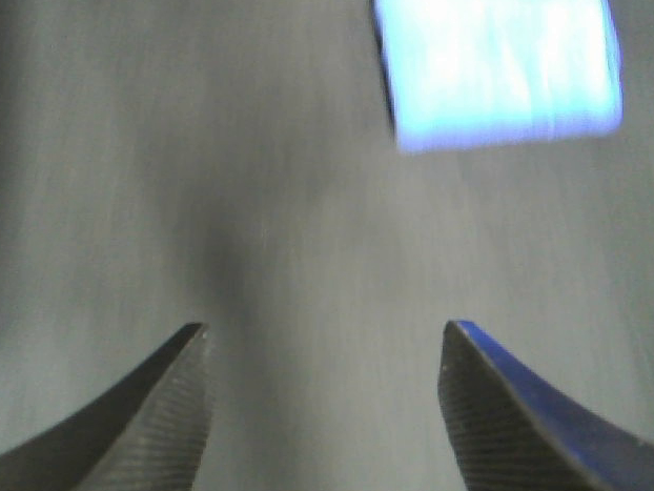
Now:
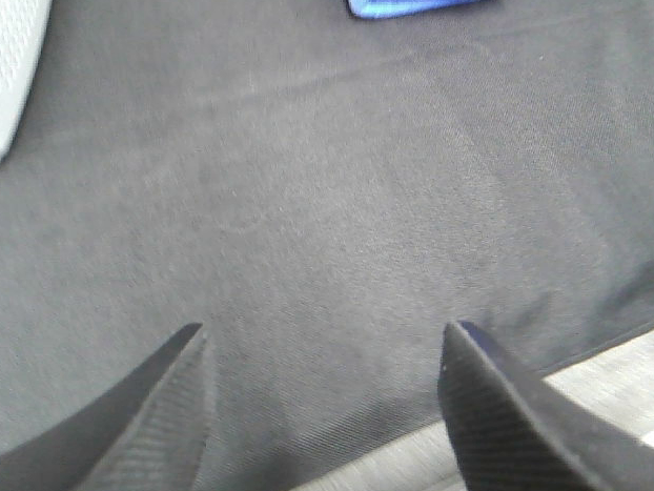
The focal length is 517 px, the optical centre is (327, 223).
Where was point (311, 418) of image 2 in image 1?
out of view
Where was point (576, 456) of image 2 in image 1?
on the gripper
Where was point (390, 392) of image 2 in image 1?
out of view
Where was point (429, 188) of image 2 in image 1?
hidden
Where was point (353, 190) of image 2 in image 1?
[371, 355]
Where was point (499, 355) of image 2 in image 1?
on the gripper
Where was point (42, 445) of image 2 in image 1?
on the gripper
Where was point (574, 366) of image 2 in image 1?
out of view
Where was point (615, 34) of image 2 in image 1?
out of view
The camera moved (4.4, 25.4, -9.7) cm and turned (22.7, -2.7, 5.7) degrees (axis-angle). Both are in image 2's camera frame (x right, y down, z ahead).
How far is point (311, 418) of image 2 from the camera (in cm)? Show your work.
Match in image 1: out of view, so can't triangulate
Estimated depth ≈ 33.1 cm
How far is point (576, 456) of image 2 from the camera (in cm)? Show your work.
Match in image 1: it moves with the camera, so can't triangulate
Estimated depth ≈ 6.8 cm
